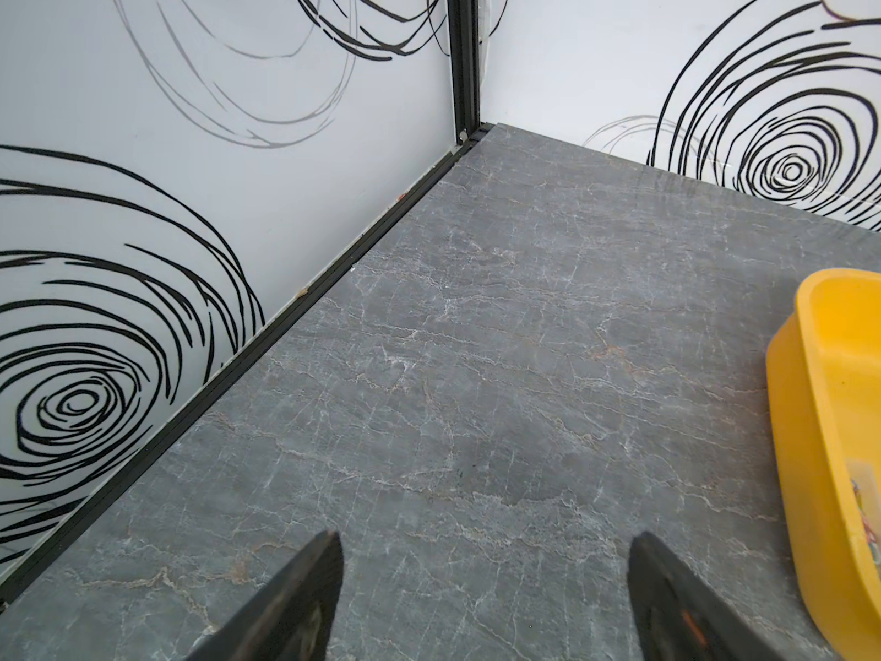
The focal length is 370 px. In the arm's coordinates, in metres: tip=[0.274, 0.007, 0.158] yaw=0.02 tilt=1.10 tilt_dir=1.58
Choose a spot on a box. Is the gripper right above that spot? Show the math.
Box: pixel (819, 401)
Going straight down, the gripper lands at: (478, 589)
Gap right in the picture ≈ 0.195 m
Gap up in the picture ≈ 0.081 m
Picture right, in the arm's axes = (cos(yaw), sin(yaw)) = (cos(0.02), sin(0.02)) = (1.000, 0.020)
Picture up, in the arm's axes = (-sin(yaw), cos(yaw)) = (-0.020, 1.000)
Move = gap right * picture right + gap up * picture up = 0.195 * (1.000, 0.020) + 0.081 * (-0.020, 1.000) = (0.193, 0.085) m
Goal = tip + move = (0.274, 0.007) + (0.193, 0.085) = (0.467, 0.092) m
Length of the move = sqrt(0.193^2 + 0.085^2) = 0.211 m
Lined up (within 0.02 m)? 0.211 >= 0.02, so no
